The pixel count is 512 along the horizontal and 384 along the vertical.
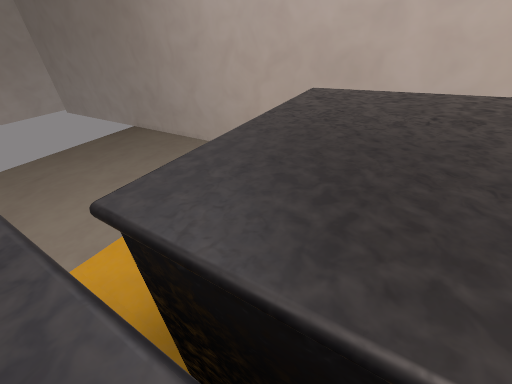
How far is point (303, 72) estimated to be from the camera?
2.329 m

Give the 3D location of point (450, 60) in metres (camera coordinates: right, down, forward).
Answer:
(1.401, -0.947, 1.747)

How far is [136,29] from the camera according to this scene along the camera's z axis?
318.4 centimetres

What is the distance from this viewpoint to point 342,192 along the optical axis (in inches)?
19.15

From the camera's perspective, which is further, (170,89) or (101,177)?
(170,89)

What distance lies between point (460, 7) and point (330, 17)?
2.841ft

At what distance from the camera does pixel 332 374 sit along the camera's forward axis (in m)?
0.338

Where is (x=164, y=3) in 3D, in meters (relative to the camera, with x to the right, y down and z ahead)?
(-1.045, -2.152, 2.769)

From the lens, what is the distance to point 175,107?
3.519m

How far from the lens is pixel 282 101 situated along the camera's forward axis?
2.590m

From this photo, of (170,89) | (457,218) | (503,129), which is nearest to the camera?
(457,218)

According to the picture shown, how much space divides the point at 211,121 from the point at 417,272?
127.76 inches

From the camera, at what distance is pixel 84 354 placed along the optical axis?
0.260 m

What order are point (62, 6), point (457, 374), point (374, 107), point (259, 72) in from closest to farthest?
point (457, 374), point (374, 107), point (259, 72), point (62, 6)

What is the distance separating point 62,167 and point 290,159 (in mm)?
3465

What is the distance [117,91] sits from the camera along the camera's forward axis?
4.081 metres

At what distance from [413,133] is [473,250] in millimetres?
484

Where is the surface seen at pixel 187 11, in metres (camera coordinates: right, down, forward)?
(-0.753, -1.983, 2.664)

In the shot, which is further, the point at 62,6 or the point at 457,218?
the point at 62,6

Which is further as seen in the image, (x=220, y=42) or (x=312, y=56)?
(x=220, y=42)

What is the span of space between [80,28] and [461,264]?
5299mm

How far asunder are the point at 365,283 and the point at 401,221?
155 millimetres

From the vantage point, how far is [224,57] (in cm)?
270.0
